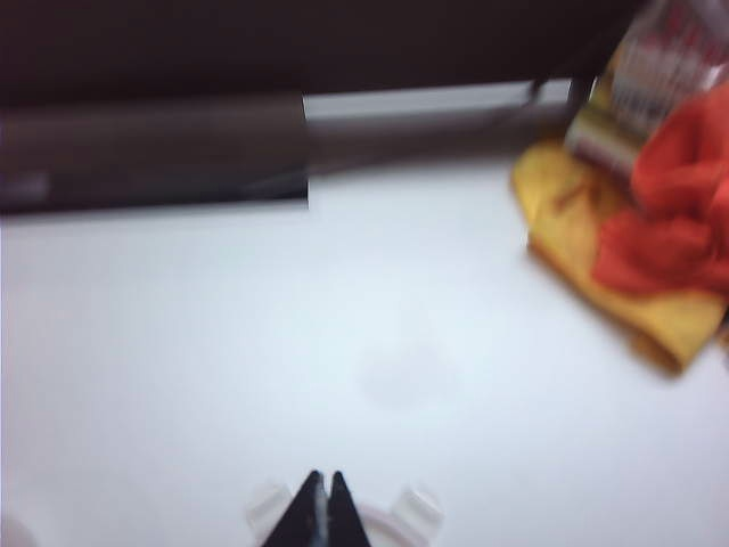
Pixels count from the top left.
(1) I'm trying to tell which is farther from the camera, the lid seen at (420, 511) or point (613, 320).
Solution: That would be point (613, 320).
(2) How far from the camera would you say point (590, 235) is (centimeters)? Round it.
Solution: Roughly 48 cm from the viewpoint.
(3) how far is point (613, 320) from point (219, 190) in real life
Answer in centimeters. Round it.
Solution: Estimated: 42 cm.
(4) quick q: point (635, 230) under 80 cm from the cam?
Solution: Yes
